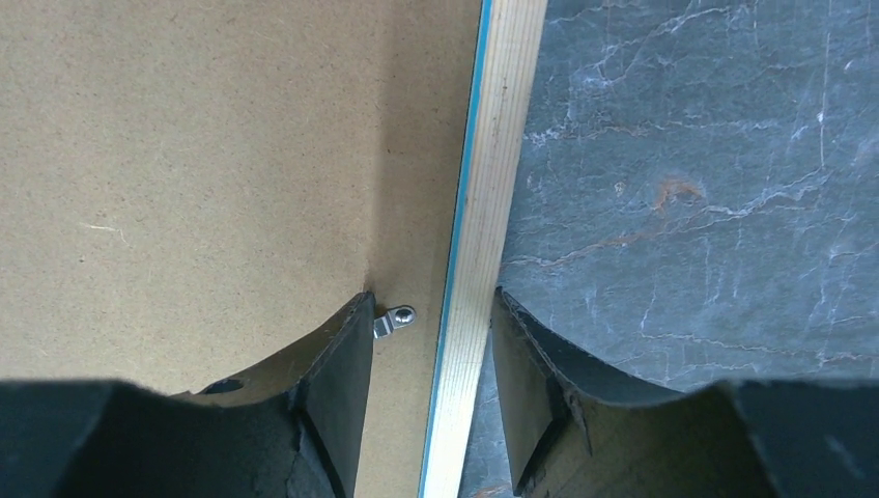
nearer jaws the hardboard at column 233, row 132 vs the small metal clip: small metal clip
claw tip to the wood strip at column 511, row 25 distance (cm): 9
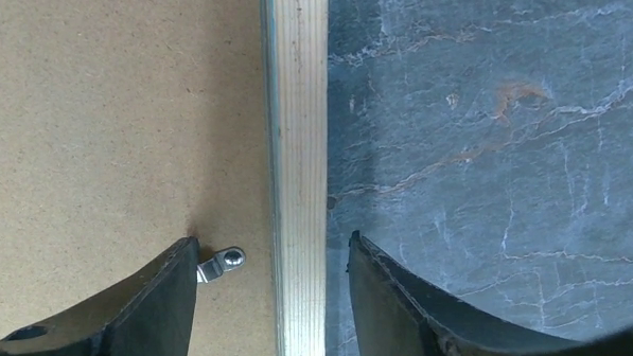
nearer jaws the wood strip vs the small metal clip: small metal clip
